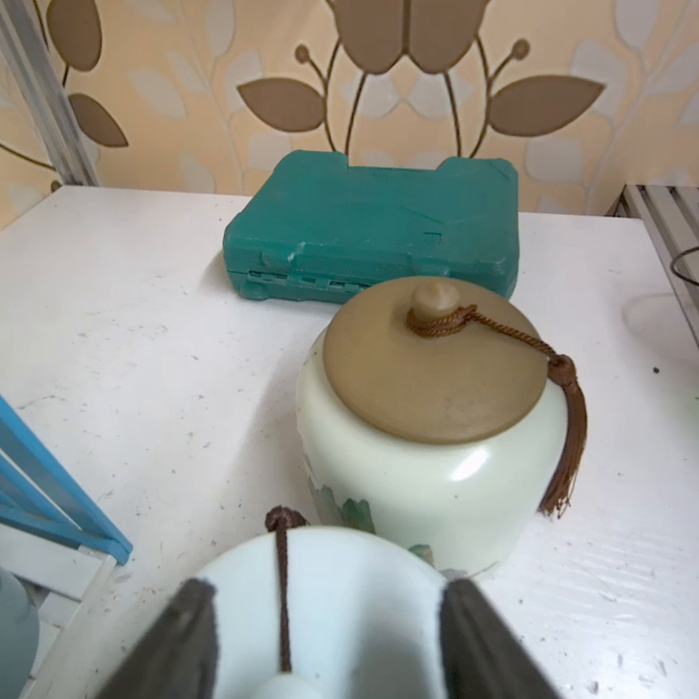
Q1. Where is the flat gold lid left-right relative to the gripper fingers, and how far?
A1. Right 38 millimeters.

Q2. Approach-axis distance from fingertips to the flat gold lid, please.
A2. 89 millimeters.

